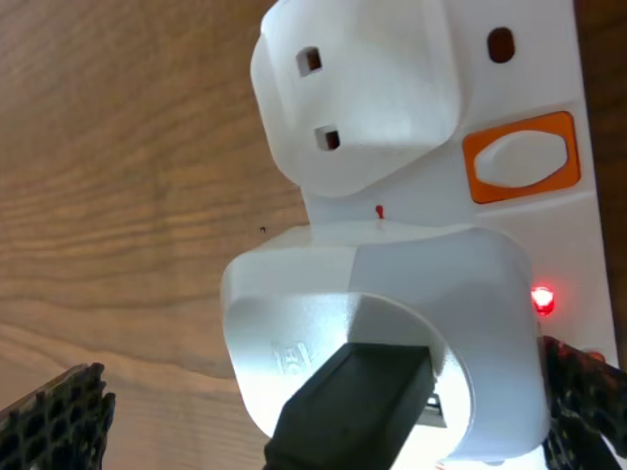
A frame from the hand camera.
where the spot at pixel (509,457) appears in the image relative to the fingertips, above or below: below
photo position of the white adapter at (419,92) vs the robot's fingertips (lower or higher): higher
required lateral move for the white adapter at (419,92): right
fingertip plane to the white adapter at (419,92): 0.8 inches
